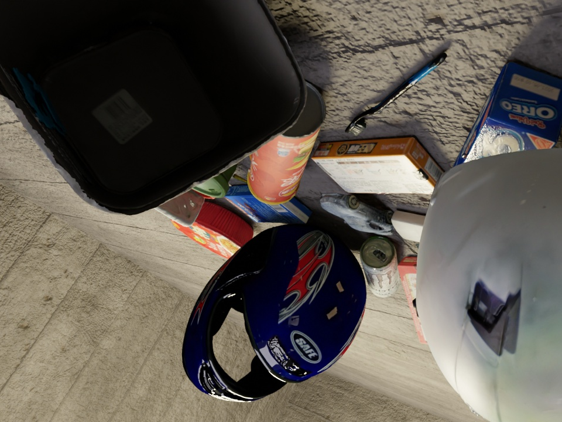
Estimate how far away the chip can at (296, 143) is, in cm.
63.8
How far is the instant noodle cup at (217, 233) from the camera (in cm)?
113.3
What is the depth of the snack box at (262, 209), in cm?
91.2
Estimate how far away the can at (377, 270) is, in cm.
89.4
